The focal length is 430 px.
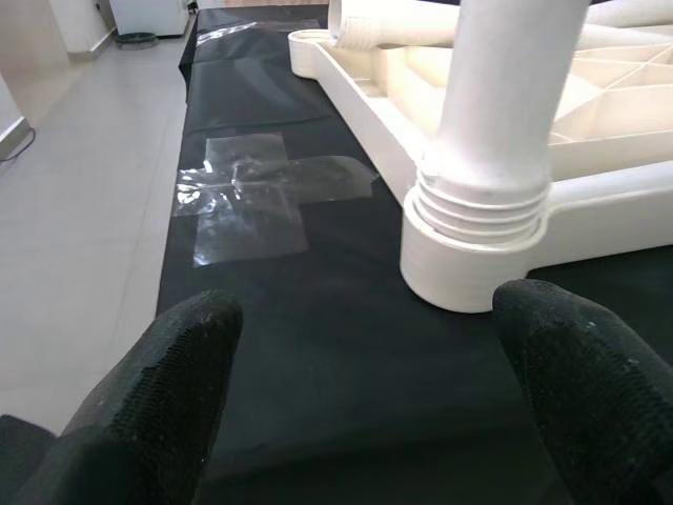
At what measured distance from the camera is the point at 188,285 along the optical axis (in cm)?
21.3

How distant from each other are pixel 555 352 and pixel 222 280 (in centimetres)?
17.2

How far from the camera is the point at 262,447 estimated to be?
161mm

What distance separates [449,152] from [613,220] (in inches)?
4.16

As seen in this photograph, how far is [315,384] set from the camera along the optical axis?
17.3cm

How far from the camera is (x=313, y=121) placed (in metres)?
0.374

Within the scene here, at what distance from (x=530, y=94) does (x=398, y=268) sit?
0.107m

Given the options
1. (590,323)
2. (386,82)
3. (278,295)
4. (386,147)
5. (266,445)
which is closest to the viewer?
(590,323)

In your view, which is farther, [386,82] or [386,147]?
[386,82]

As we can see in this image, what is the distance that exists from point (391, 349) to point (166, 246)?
139mm

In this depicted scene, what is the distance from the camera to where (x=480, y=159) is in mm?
164

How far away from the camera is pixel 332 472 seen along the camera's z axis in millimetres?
170

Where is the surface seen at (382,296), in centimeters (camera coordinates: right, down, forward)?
(2.1, 2.0, 20.9)

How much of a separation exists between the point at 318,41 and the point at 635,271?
13.69 inches

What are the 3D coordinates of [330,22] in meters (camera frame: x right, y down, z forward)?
(-0.009, -0.228, 0.413)

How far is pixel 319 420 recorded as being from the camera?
0.167 meters

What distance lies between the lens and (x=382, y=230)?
0.820 ft

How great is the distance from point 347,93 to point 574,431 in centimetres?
31.8

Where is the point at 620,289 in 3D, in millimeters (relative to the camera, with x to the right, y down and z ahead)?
(137, 17, 205)

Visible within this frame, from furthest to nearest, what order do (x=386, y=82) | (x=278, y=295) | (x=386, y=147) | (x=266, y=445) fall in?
(x=386, y=82)
(x=386, y=147)
(x=278, y=295)
(x=266, y=445)

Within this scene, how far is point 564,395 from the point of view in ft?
0.239

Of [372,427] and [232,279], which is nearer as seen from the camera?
[372,427]
